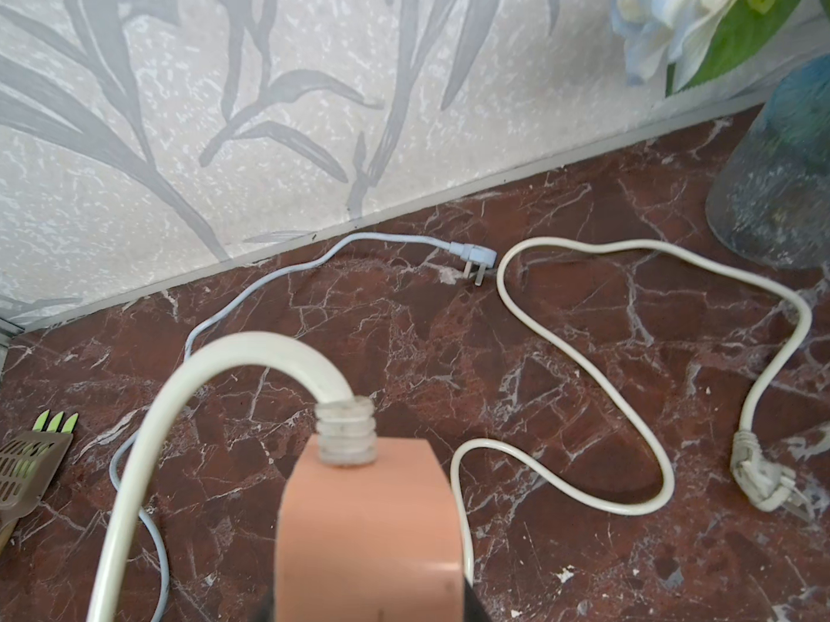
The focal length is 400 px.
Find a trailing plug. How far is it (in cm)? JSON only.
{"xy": [760, 476], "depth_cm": 29.5}
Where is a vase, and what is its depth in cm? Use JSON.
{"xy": [821, 178], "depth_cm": 30.2}
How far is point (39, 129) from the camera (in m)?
0.401
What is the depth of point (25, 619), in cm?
43.6
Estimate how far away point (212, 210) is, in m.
0.515
